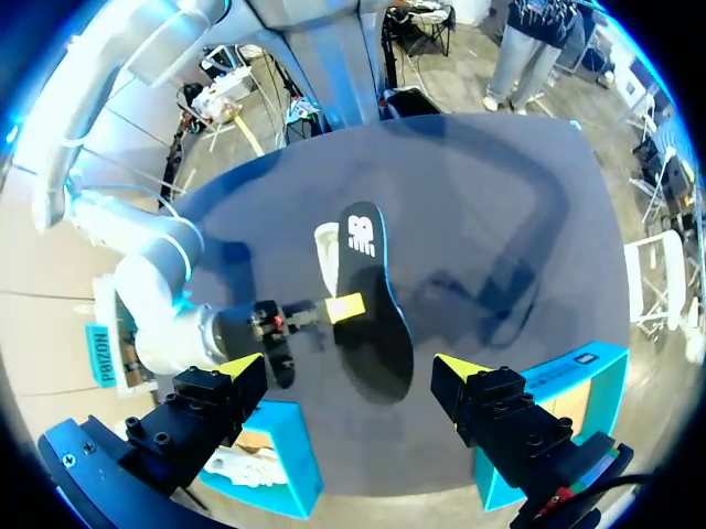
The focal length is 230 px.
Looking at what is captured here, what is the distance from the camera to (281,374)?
253 millimetres

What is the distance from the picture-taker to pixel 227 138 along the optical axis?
1.608m

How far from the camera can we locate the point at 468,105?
1176 mm

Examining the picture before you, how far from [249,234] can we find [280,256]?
0.112 m

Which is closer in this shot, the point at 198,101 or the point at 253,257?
the point at 253,257

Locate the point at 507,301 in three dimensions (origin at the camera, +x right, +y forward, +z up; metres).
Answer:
(0.326, 0.398, -0.065)

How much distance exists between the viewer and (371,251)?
27.1 centimetres

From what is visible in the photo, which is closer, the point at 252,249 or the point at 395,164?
the point at 395,164

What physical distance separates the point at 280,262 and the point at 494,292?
0.467 metres

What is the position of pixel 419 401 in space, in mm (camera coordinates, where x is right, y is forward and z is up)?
(146, 417, -276)

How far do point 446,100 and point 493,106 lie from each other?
0.366 m

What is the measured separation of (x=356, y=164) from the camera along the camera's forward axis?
496 millimetres

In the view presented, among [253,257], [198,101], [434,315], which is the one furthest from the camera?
[198,101]

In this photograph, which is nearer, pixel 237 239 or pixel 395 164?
pixel 395 164

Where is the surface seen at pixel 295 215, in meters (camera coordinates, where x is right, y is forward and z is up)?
(-0.126, 0.516, 0.125)

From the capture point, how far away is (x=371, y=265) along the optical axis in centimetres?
26.5

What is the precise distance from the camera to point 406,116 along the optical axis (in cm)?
92.8

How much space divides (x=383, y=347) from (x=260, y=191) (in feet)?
1.616

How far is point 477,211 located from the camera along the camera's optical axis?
429 mm

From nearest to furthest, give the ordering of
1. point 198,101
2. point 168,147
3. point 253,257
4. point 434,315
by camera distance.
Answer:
1. point 434,315
2. point 253,257
3. point 198,101
4. point 168,147

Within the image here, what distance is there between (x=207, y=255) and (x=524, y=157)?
34.71 inches

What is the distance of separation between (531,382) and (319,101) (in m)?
1.084

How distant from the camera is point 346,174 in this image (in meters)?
0.499
